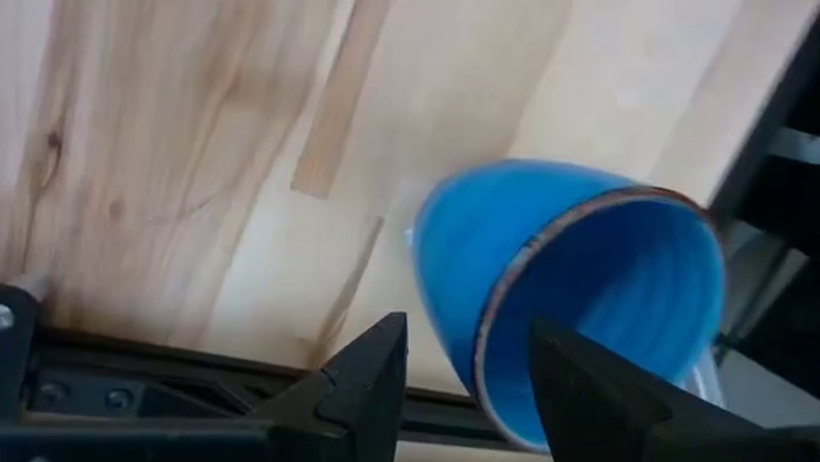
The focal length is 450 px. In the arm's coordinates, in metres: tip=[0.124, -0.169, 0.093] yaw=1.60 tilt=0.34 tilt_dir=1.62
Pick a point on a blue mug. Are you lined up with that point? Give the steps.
Blue mug: pixel (515, 249)
Going straight down, the gripper lands at: (376, 221)
Error right in the image ≈ 0.017 m
Error up in the image ≈ 0.015 m (as if seen from straight overhead; perspective puts the point's pixel below the landing spot)
Image right, in the arm's axes = (cos(yaw), sin(yaw)) = (cos(1.60), sin(1.60)) = (-0.029, 1.000)
Image up, in the arm's axes = (-sin(yaw), cos(yaw)) = (-1.000, -0.029)
Move = error right * image right + error up * image up = 0.017 * (-0.029, 1.000) + 0.015 * (-1.000, -0.029) = (-0.015, 0.017) m
Goal = tip + move = (0.124, -0.169) + (-0.015, 0.017) = (0.109, -0.152) m
Length of the move = sqrt((-0.015)^2 + 0.017^2) = 0.023 m
Lined up (within 0.02 m)? 0.023 >= 0.02, so no
